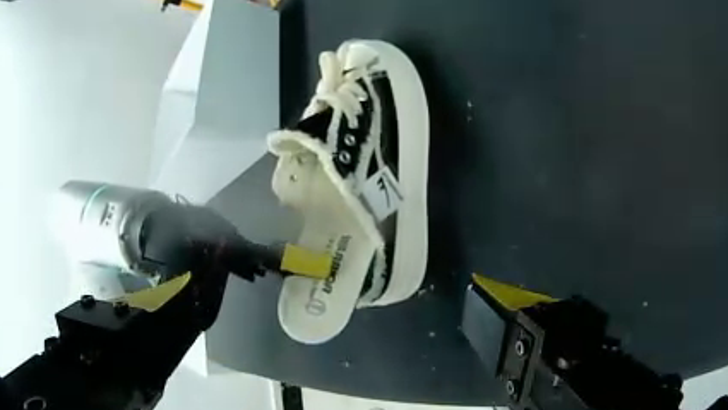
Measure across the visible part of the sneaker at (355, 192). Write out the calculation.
Real size ≈ 13.5 cm
Endpoints: (276, 192), (425, 192)
Apparent size = 425 − 276 = 149 px
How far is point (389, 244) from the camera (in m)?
0.289
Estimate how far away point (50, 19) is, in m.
1.409
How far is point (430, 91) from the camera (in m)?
0.334
